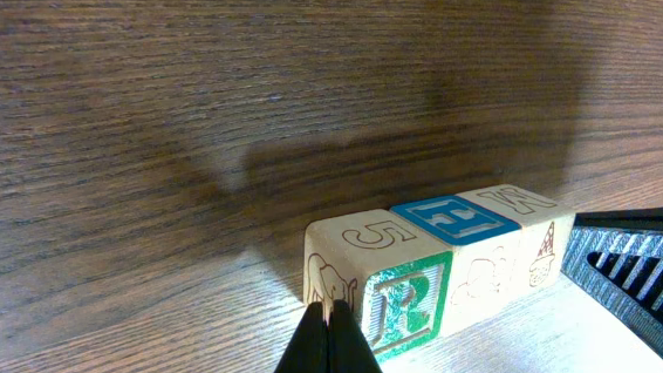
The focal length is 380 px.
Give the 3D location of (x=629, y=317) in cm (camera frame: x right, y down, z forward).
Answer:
(10.6, 4.7, 13.4)

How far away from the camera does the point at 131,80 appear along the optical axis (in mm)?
79

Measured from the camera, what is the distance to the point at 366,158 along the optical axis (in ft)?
0.382

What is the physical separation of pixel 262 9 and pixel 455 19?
6.2 cm

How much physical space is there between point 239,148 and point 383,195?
0.168ft

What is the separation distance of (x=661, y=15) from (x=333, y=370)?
221mm

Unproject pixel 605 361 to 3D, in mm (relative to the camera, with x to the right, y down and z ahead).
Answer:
(223, 143, 306)

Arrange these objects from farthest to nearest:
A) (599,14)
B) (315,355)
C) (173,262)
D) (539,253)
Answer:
(599,14) → (539,253) → (173,262) → (315,355)

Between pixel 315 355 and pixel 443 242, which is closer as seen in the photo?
pixel 315 355

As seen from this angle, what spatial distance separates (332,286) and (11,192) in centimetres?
7.4

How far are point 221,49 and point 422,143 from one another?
70 millimetres

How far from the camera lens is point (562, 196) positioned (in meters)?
0.184

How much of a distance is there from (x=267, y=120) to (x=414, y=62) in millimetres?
49

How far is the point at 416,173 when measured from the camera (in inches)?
5.08

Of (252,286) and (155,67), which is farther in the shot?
(252,286)

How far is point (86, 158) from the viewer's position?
79 mm

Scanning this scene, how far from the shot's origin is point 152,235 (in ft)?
0.300

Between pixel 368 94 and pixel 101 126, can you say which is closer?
pixel 101 126

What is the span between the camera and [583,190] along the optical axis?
19.3 centimetres

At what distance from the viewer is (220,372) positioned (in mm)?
115

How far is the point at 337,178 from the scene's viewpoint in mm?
113

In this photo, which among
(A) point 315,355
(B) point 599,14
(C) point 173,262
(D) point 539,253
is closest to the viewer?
(A) point 315,355

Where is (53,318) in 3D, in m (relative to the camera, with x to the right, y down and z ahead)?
(-0.064, 0.030, 0.086)
